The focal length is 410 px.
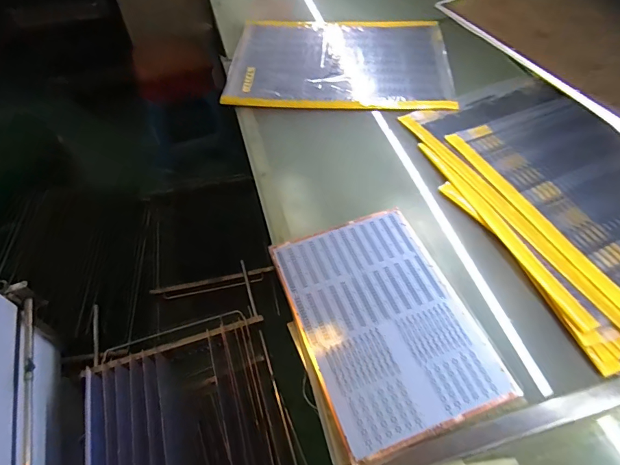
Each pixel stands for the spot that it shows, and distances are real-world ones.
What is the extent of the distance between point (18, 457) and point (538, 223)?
1017 millimetres

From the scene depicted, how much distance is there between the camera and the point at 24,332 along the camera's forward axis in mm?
831

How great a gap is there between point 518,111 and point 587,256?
41.4cm

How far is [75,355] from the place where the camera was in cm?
109.6

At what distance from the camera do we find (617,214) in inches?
29.70

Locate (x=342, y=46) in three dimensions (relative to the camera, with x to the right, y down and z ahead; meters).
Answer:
(0.093, -0.539, 1.176)

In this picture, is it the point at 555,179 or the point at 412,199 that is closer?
the point at 555,179

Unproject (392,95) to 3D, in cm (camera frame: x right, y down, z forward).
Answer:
(20.7, -34.5, 102.3)

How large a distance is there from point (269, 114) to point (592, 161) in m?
0.716

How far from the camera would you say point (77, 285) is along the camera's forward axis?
3.881 ft

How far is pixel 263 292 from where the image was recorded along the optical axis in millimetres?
1308

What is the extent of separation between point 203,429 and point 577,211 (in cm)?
97.6

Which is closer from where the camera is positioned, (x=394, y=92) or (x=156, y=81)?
(x=394, y=92)

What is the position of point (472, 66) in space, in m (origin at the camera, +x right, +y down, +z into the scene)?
(0.429, -0.438, 1.074)

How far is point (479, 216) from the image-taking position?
78.7cm

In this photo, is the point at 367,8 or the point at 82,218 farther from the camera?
the point at 367,8

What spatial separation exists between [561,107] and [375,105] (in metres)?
0.433

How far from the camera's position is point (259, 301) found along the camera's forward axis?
129.4 centimetres

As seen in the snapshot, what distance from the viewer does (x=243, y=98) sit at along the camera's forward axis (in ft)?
3.319

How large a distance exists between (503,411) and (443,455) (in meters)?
0.111

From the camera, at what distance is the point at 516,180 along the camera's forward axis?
32.19 inches

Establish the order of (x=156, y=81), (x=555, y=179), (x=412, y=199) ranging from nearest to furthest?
(x=555, y=179) < (x=412, y=199) < (x=156, y=81)

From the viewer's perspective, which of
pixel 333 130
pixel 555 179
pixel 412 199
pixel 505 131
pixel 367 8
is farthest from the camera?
pixel 367 8
